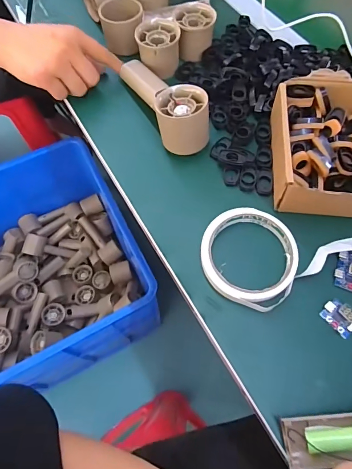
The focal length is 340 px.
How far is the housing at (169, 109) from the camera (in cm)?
40.8
